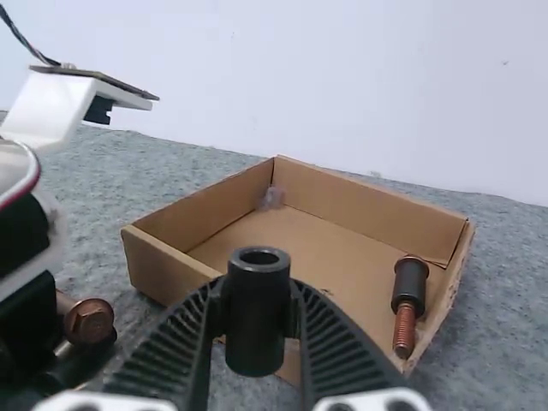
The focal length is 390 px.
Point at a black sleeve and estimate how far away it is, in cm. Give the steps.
Location: (257, 308)
Edges: (220, 314), (293, 308)
Span in pixels = √((293 − 220)² + (314 − 308)²) = 73 px
Real span ≈ 2.2 cm
Depth = focal length × real span / span in pixels = 390 × 2.2 / 73 = 11.8 cm
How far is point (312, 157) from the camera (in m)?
0.434
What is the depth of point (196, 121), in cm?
45.8
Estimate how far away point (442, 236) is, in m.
0.251
